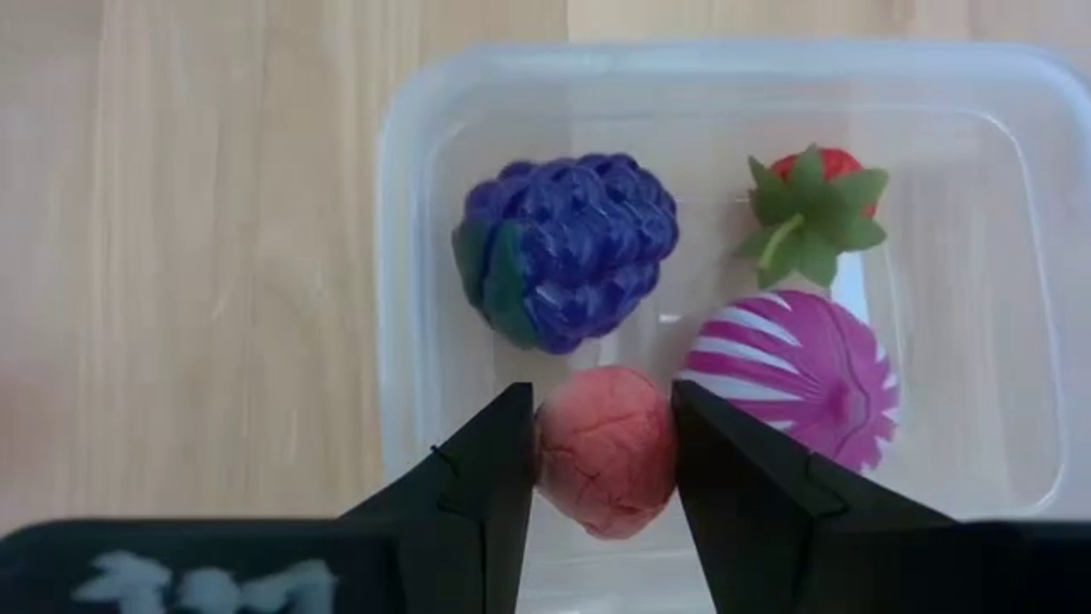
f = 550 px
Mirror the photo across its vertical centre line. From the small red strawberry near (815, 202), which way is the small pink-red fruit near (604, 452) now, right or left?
Right.
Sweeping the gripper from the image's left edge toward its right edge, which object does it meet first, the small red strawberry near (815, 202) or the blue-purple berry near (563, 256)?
The blue-purple berry.
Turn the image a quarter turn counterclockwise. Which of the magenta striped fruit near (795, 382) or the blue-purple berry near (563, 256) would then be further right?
The magenta striped fruit.
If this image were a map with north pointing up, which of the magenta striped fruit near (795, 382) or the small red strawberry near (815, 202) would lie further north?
The small red strawberry.
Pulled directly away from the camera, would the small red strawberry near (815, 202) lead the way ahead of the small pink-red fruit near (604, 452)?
Yes.
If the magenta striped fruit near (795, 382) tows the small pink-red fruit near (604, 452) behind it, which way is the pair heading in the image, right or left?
Right.
